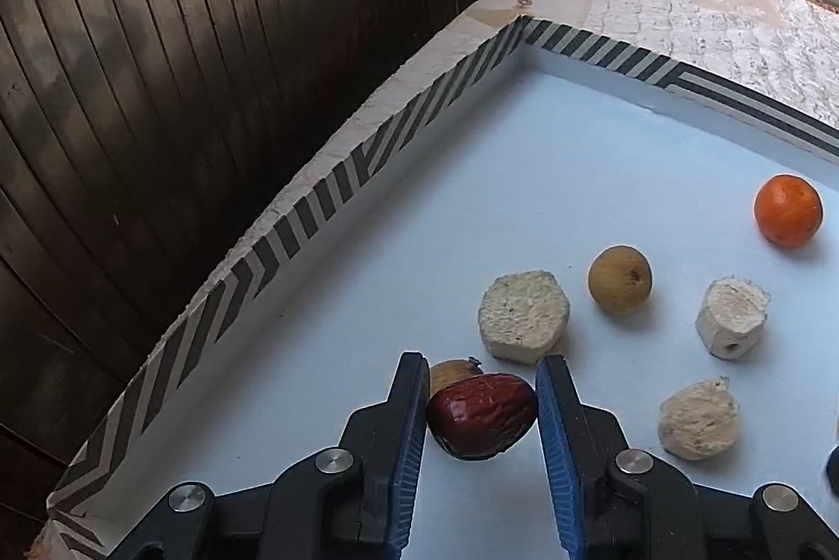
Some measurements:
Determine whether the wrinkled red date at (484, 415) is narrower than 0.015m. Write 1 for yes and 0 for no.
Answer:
0
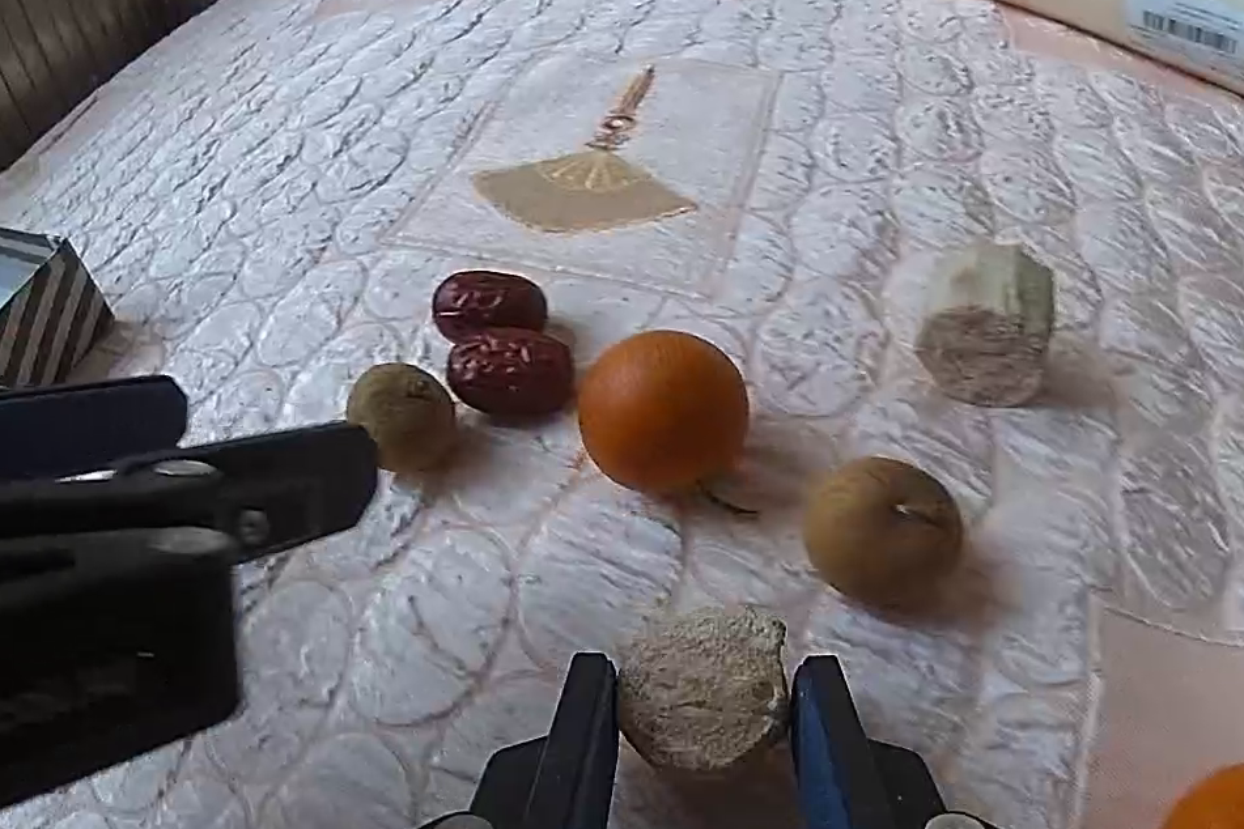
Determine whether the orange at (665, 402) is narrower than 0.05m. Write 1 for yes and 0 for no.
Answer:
1
